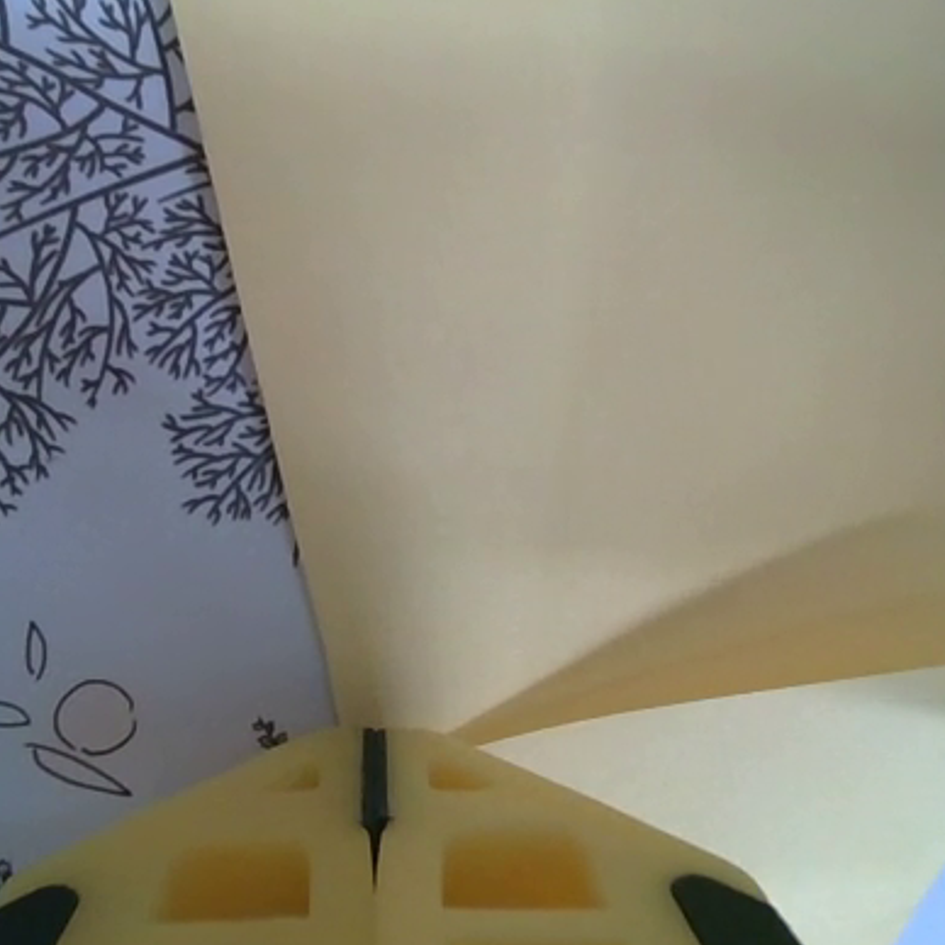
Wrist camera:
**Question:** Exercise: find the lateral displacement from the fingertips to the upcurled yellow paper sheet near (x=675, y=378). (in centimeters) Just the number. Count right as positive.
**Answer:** +3.3

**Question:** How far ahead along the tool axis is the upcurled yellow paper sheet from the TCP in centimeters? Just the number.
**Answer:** 2.6

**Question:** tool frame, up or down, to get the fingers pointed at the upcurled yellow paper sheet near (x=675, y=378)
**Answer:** up

